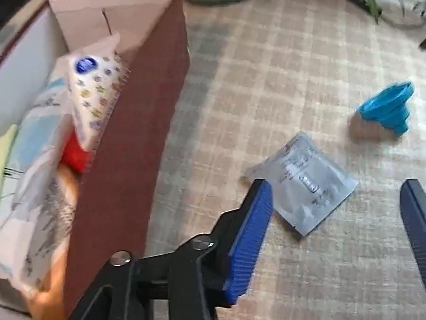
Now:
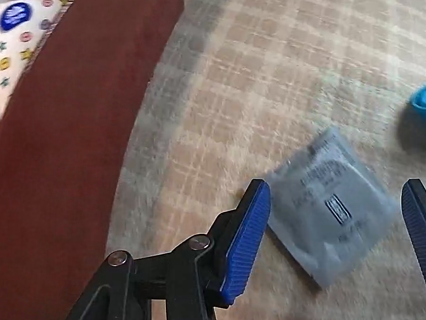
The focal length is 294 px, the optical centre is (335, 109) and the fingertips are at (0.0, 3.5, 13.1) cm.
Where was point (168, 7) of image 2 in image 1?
[179, 64]
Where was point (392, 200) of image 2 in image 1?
[349, 177]
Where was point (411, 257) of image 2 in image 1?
[369, 216]
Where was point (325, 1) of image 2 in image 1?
[291, 49]
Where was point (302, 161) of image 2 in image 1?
[281, 154]
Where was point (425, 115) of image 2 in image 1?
[366, 117]
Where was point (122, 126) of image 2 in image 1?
[157, 145]
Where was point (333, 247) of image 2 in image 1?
[308, 208]
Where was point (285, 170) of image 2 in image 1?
[270, 160]
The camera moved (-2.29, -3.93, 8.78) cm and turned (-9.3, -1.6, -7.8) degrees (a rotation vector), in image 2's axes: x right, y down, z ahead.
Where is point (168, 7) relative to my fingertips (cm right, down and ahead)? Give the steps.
In image 1: (179, 64)
Lens distortion: too large to triangulate
Estimated depth ≈ 17.4 cm
Right of the camera ≈ -11.9 cm
Down from the camera ≈ -7.2 cm
Offset = (right, down, depth) − fingertips = (-11.9, -7.2, 17.4) − (0.0, 3.5, 13.1) = (-11.9, -10.7, 4.3) cm
Between the fingers? no
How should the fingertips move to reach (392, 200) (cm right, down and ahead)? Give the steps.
In image 1: (349, 177)
Lens distortion: small
Corrected for the turn = (349, 177) rotated by (9.3, 1.6, 7.8) degrees = (351, 130)
Disparity in y = 130 − 200 = -70 px
Pixels from centre = 130 − 109 = 21 px
Depth = (focal length × move down − pixels from centre × move ahead) ÷ disparity = (294 × (-3.93) − 21 × 8.78) ÷ (-70) = (-1155.42 − 184.38) ÷ (-70) = -1339.8 ÷ (-70) = 19.1 cm
Right of the camera ≈ 3.8 cm
Down from the camera ≈ 6.2 cm
Offset = (right, down, depth) − fingertips = (3.8, 6.2, 19.1) − (0.0, 3.5, 13.1) = (3.8, 2.7, 6.0) cm
Between the fingers? no
